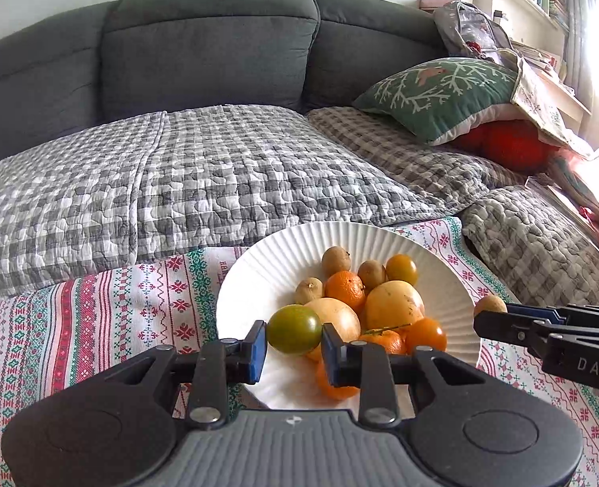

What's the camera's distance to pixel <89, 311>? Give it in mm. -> ~224 mm
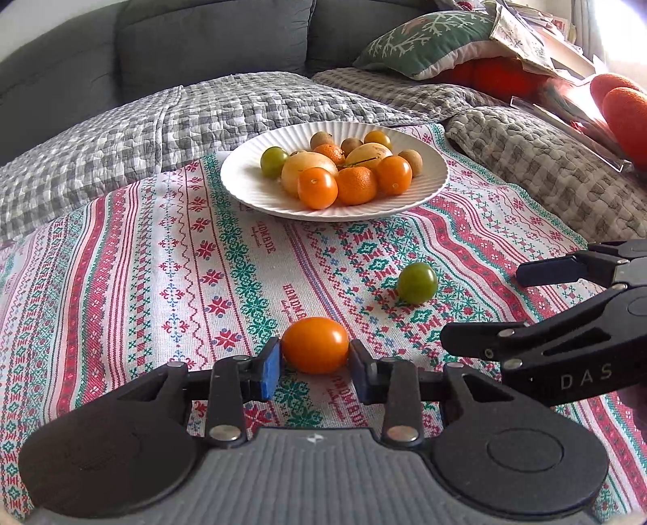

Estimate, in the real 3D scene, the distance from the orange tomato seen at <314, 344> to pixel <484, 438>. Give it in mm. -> ~95 mm
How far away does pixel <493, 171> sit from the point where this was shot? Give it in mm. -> ~338 mm
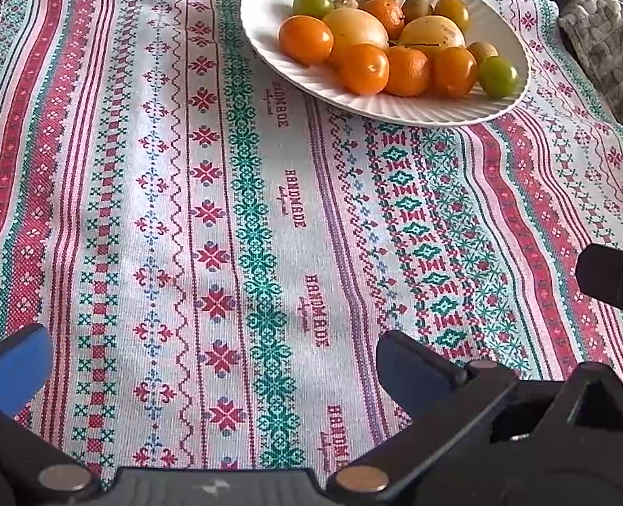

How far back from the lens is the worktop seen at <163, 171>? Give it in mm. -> ~274 mm
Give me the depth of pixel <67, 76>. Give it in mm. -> ~305 mm
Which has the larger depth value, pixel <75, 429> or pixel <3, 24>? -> pixel <3, 24>
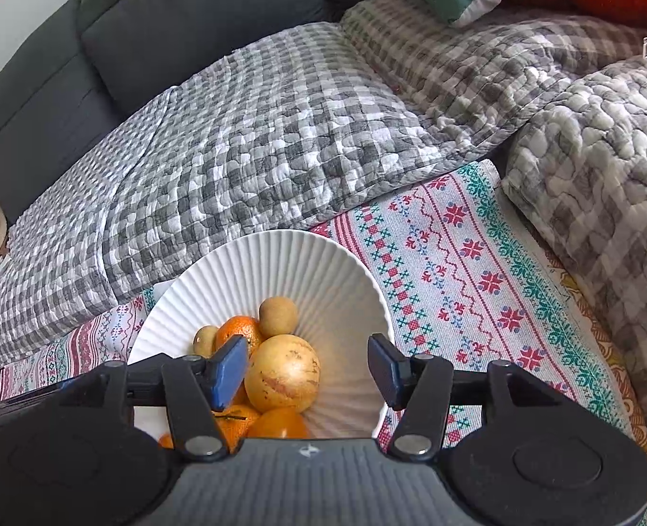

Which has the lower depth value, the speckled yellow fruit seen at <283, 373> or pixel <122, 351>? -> the speckled yellow fruit seen at <283, 373>
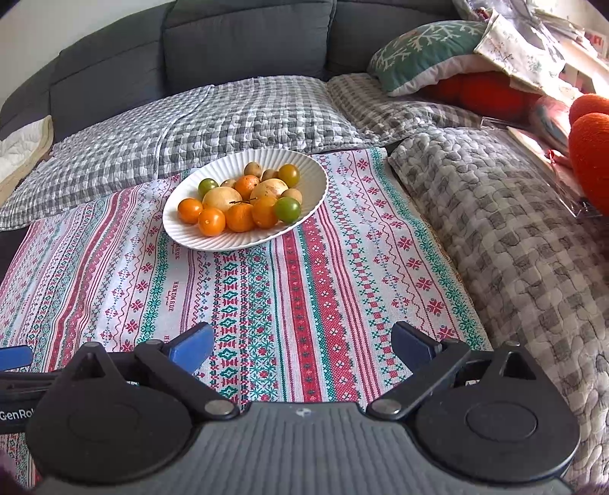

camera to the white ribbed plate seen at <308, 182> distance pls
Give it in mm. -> ~348 mm
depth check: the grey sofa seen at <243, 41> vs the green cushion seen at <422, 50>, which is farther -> the grey sofa
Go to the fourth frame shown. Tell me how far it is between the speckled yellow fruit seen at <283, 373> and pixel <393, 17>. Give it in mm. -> ~508 mm
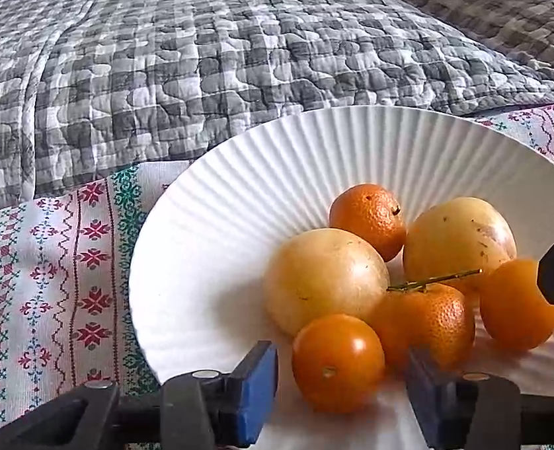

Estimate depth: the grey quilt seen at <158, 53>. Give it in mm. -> ~325 mm
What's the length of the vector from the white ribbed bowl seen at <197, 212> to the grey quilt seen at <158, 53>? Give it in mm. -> ~155 mm
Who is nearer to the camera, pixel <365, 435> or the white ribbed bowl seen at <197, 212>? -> pixel <365, 435>
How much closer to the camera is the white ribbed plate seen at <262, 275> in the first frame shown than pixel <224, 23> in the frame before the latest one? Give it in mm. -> 395 mm
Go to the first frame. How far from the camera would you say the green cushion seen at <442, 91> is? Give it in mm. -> ~433 mm
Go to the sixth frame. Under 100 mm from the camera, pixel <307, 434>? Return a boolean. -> false
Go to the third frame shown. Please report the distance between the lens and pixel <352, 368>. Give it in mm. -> ~237 mm
